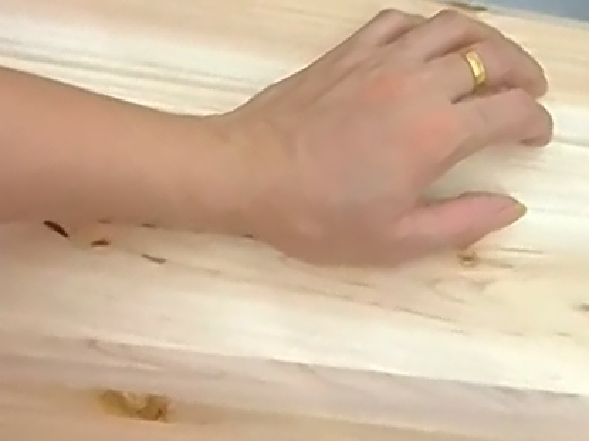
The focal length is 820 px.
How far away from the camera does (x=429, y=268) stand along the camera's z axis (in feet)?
1.22

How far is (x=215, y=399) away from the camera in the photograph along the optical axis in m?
0.37

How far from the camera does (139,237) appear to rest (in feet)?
1.22

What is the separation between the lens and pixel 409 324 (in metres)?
0.36

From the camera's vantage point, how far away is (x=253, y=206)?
0.33 metres

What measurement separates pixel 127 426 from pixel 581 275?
0.703 feet

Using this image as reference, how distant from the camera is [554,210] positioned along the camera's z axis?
384 millimetres

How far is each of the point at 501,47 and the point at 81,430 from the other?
25.4 cm

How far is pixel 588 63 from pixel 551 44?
2.0 cm

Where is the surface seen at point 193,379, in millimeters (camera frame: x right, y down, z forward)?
(-44, 69, 363)

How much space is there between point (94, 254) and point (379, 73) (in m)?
0.15

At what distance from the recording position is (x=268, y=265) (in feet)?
1.22

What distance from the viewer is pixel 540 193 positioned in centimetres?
38.6

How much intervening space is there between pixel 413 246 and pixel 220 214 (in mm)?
83

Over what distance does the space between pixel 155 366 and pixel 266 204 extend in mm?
90

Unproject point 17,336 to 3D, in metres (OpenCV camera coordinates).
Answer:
(-0.121, 0.050, 0.355)

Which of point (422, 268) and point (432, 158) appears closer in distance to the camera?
point (432, 158)

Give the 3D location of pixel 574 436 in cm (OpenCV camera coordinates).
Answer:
(11.9, 9.2, 36.7)

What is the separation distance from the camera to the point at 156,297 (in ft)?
1.19

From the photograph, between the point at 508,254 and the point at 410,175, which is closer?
the point at 410,175
